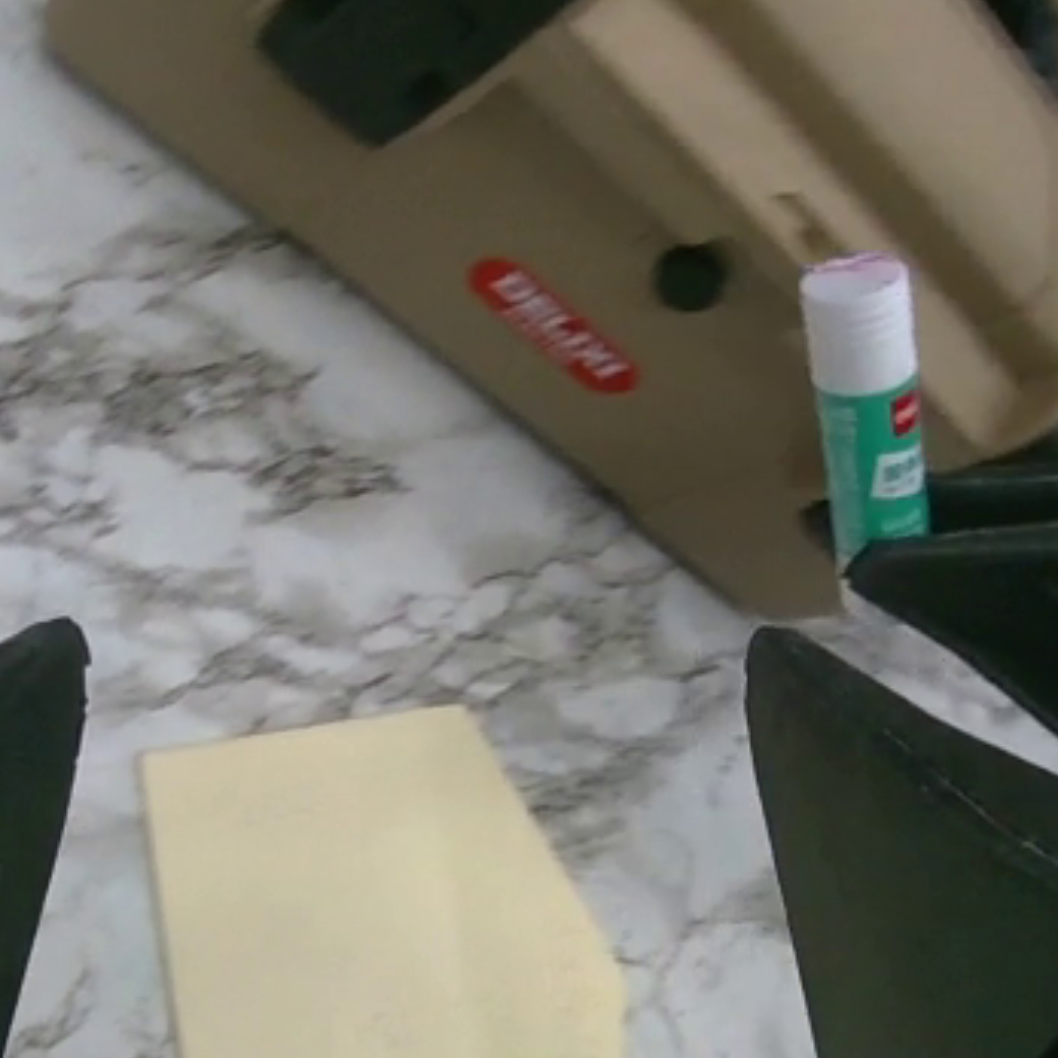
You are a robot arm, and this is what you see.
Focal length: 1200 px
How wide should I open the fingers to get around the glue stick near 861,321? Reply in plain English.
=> Just about 19 mm.
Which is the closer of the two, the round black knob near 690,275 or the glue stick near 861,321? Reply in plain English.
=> I'd say the glue stick.
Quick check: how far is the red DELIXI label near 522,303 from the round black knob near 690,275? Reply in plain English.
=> My estimate is 72 mm.
